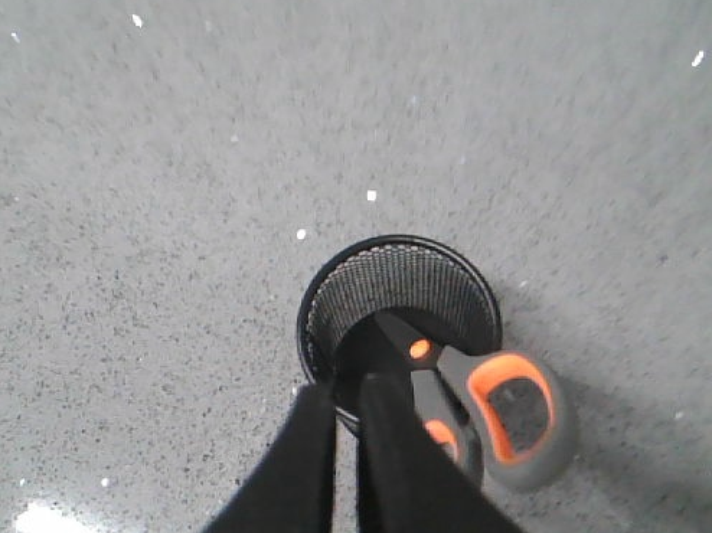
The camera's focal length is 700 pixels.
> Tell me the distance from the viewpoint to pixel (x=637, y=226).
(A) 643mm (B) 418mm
B
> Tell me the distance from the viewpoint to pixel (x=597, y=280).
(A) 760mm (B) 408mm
B
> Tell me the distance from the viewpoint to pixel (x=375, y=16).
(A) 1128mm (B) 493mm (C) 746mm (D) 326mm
B
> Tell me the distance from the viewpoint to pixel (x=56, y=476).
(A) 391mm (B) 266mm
A
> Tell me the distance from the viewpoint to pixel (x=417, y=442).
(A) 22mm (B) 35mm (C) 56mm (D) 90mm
D
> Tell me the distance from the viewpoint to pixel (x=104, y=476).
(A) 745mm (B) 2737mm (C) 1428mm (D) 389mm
D
